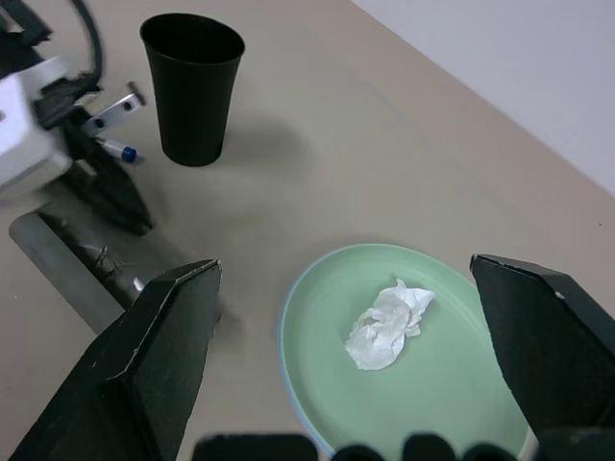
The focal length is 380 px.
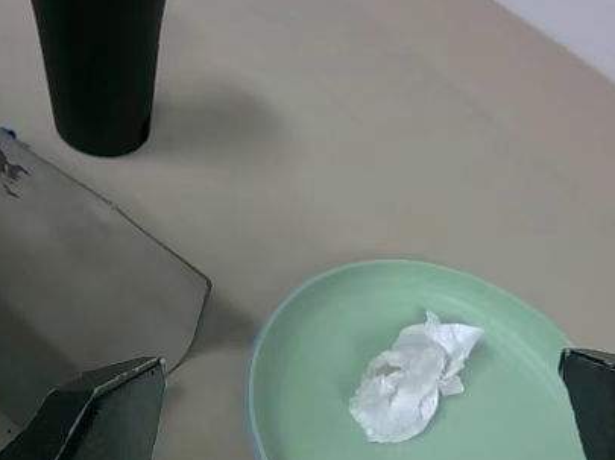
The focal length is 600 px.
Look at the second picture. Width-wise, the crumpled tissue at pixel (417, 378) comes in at 36 mm.
